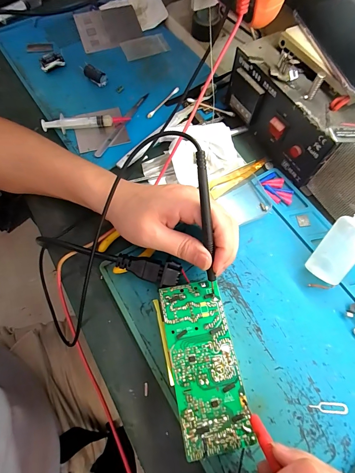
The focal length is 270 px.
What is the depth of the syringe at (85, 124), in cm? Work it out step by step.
Edge pixels: (42, 128), (131, 118)
Real size ≈ 12.1 cm
Size in pixels = √((131 − 42)² + (128 − 118)²) = 90 px
Distance = focal length × real size / size in pixels = 270 × 12.1 / 90 = 36.3 cm
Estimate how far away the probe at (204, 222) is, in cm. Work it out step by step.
Edge pixels: (200, 149), (213, 293)
Real size ≈ 12.1 cm
Size in pixels = √((213 − 200)² + (293 − 149)²) = 145 px
Distance = focal length × real size / size in pixels = 270 × 12.1 / 145 = 22.5 cm
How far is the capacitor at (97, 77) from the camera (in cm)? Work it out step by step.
Edge pixels: (83, 68), (107, 83)
Real size ≈ 4.1 cm
Size in pixels = √((107 − 83)² + (83 − 68)²) = 28 px
Distance = focal length × real size / size in pixels = 270 × 4.1 / 28 = 39.5 cm
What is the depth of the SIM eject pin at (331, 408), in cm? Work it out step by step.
Edge pixels: (308, 406), (348, 409)
Real size ≈ 3.6 cm
Size in pixels = √((348 − 308)² + (409 − 406)²) = 40 px
Distance = focal length × real size / size in pixels = 270 × 3.6 / 40 = 24.3 cm
